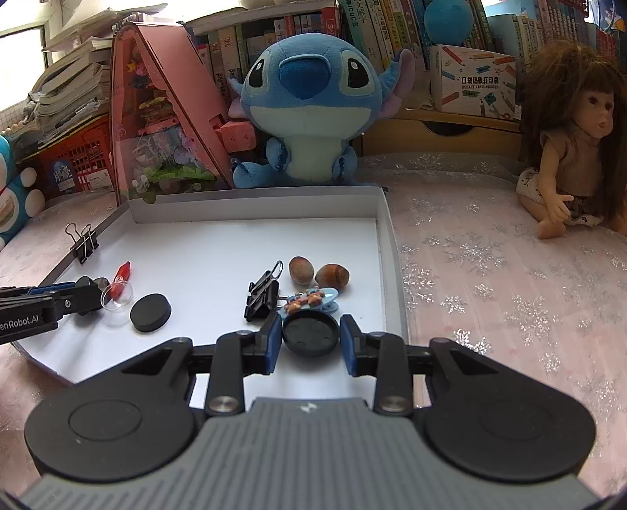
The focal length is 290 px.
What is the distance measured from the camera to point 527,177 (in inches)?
10.82

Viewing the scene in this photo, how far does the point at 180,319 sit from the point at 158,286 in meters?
0.049

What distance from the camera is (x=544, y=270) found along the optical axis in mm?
196

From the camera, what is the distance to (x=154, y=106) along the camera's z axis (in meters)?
0.272

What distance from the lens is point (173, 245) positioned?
0.267 metres

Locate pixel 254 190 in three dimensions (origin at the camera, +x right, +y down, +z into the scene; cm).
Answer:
(-5.5, -5.8, 27.8)

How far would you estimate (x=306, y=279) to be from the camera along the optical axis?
205mm

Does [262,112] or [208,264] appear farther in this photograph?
[262,112]

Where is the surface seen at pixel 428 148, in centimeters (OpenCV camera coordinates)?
(15.3, -13.2, 34.2)

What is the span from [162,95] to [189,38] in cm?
10.1

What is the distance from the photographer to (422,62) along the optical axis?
33.2 centimetres

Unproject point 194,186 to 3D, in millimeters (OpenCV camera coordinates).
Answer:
(-133, -73, 311)

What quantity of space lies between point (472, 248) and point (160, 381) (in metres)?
0.249

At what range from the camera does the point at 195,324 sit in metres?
0.187

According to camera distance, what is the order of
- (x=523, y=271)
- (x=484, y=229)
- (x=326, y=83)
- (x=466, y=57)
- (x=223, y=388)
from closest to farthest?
1. (x=223, y=388)
2. (x=523, y=271)
3. (x=326, y=83)
4. (x=484, y=229)
5. (x=466, y=57)

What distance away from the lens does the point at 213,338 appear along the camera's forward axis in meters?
0.177

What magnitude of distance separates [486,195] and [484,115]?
120mm

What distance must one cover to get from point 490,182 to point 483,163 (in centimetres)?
2.9

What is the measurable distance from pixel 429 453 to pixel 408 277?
0.585 ft

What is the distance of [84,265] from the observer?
23.7 centimetres

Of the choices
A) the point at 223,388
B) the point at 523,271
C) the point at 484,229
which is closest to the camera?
the point at 223,388

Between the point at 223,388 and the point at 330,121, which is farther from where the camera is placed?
the point at 330,121

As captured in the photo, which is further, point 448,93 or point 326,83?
point 448,93
